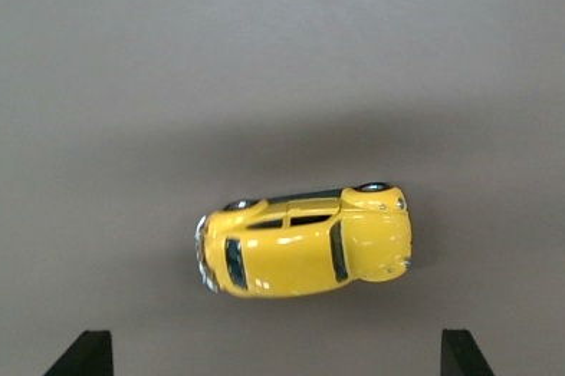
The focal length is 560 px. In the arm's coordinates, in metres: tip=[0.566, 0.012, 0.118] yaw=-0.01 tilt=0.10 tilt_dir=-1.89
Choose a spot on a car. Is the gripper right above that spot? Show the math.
Car: at (302, 240)
Going straight down, the gripper lands at: (299, 214)
Offset right in the image ≈ 0.002 m
Offset up in the image ≈ -0.008 m
Image right, in the arm's axes = (cos(yaw), sin(yaw)) = (cos(-0.01), sin(-0.01)) = (1.000, -0.010)
Image up, in the arm's axes = (-sin(yaw), cos(yaw)) = (0.010, 1.000)
Move = offset right × image right + offset up × image up = 0.002 × (1.000, -0.010) + (-0.008) × (0.010, 1.000) = (0.002, -0.008) m
Target = tip + move = (0.566, 0.012) + (0.002, -0.008) = (0.568, 0.004) m
Length of the move = √(0.002² + (-0.008)²) = 0.008 m
Lined up (within 0.02 m)? 0.008 < 0.02, so yes
